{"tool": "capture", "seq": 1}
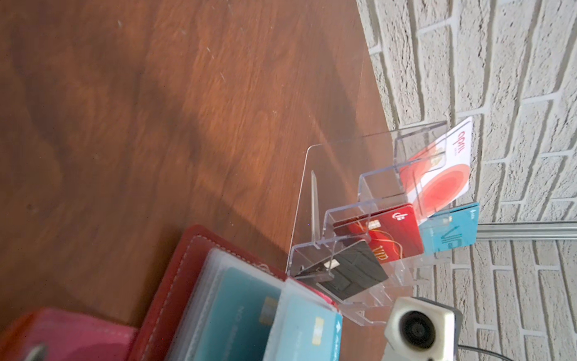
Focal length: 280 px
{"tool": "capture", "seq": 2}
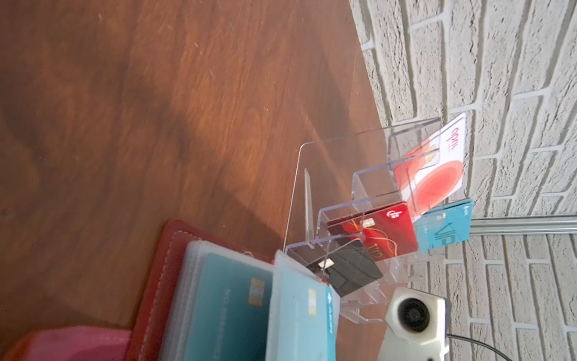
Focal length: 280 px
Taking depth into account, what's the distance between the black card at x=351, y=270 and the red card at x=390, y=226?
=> 1.6 inches
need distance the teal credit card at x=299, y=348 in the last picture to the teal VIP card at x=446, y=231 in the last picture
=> 10.3 inches
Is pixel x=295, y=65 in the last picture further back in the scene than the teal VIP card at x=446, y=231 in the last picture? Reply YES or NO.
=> NO
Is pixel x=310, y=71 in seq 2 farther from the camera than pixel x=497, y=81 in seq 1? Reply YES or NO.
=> NO
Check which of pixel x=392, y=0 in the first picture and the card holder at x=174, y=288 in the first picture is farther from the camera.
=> pixel x=392, y=0 in the first picture
